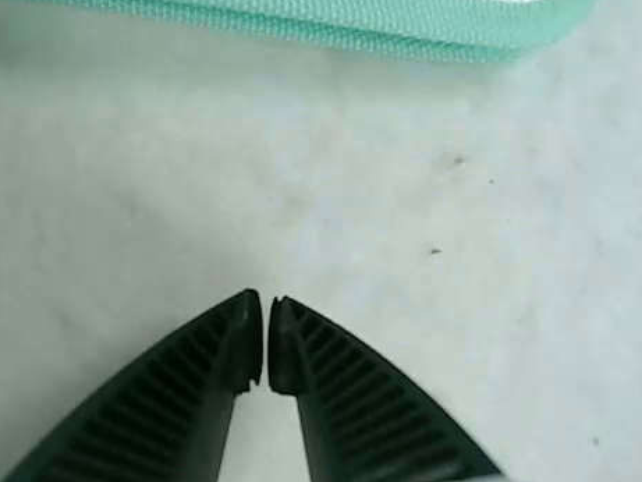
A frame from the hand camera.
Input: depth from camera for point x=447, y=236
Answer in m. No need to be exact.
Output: 0.16 m
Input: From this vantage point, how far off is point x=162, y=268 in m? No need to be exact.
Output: 0.15 m
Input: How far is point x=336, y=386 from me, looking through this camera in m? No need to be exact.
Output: 0.11 m
